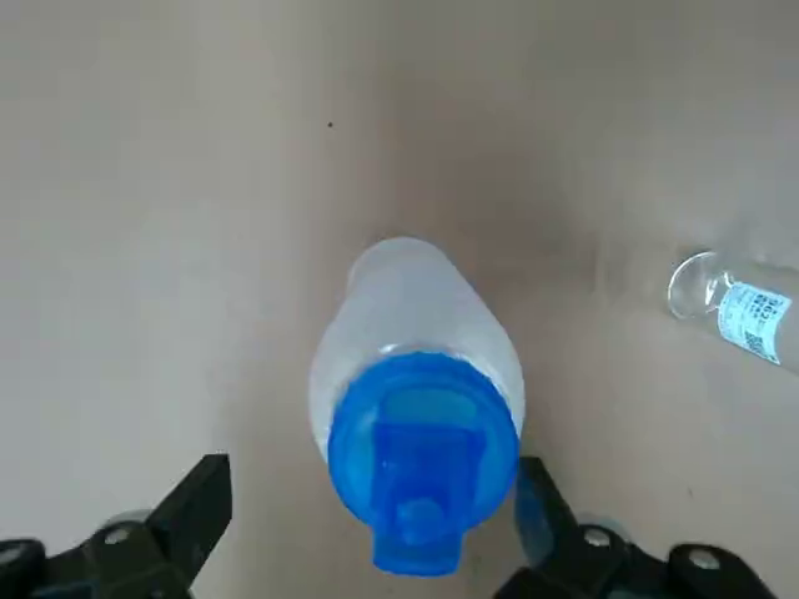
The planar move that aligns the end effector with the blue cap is 1 cm right and 2 cm up.
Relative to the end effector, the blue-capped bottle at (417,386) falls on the right.
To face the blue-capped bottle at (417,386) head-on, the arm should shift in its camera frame up.
